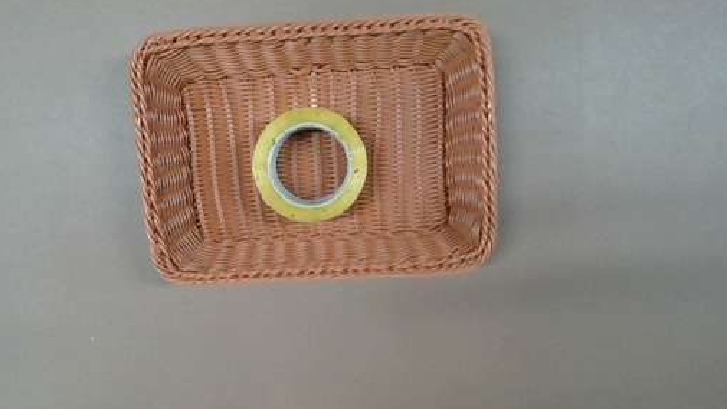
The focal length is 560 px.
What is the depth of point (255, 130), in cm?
59.1
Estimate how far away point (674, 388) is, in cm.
62.5
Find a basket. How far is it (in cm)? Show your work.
Position in the image: (408, 78)
Endpoints: (140, 161), (493, 140)
Span in pixels = sqrt((493 - 140)^2 + (161 - 140)^2) = 354 px
True span: about 34.2 cm
Depth = focal length * true span / span in pixels = 560 * 34.2 / 354 = 54.1 cm
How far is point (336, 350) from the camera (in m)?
0.63
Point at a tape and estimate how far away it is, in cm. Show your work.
Position in the image: (295, 121)
Endpoints: (252, 164), (366, 164)
Span in pixels = 366 - 252 = 114 px
True span: about 11.1 cm
Depth = focal length * true span / span in pixels = 560 * 11.1 / 114 = 54.5 cm
